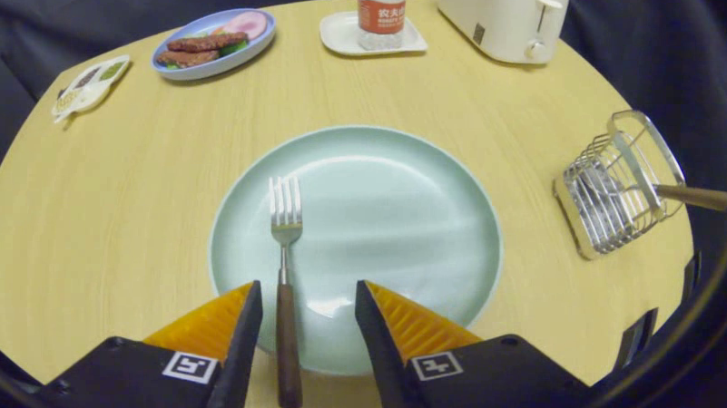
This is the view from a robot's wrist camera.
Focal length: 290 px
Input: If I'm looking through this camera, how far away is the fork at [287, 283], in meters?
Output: approx. 0.186 m
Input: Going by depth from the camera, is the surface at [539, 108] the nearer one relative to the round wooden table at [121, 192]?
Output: no
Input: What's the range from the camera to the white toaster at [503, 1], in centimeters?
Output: approx. 23.8 cm
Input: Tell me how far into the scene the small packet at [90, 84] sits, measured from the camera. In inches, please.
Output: approx. 11.7 in
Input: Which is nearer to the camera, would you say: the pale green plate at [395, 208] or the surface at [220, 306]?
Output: the surface at [220, 306]
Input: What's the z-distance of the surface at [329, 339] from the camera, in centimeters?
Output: approx. 18.2 cm
